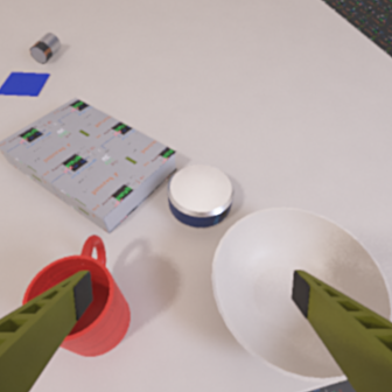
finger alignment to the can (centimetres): right by 0.9, up by 2.2
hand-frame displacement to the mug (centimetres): left by 6.6, down by 6.0, forward by 6.7
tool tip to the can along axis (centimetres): 19.8
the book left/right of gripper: left
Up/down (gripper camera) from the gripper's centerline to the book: up
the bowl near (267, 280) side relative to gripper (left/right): right
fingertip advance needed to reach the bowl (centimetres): 15.3
